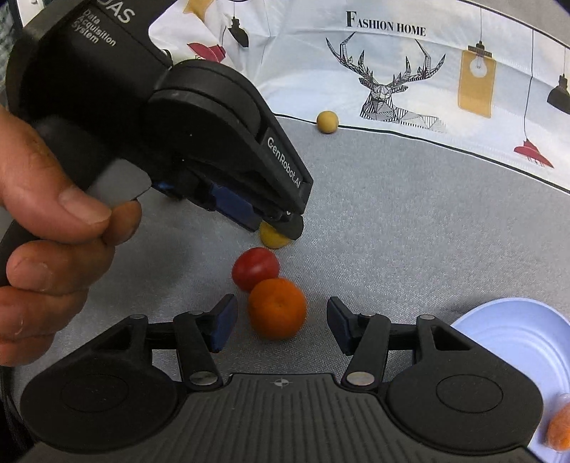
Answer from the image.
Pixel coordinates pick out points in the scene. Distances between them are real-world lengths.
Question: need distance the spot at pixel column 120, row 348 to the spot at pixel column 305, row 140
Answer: around 281 millimeters

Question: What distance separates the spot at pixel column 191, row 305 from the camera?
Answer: around 189 millimeters

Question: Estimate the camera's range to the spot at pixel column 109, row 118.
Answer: around 69 millimeters

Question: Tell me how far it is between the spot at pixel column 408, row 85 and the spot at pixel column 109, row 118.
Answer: around 423 millimeters

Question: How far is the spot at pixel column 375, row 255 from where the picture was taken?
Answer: around 199 millimeters

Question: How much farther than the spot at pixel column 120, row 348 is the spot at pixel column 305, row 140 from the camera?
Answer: around 225 millimeters

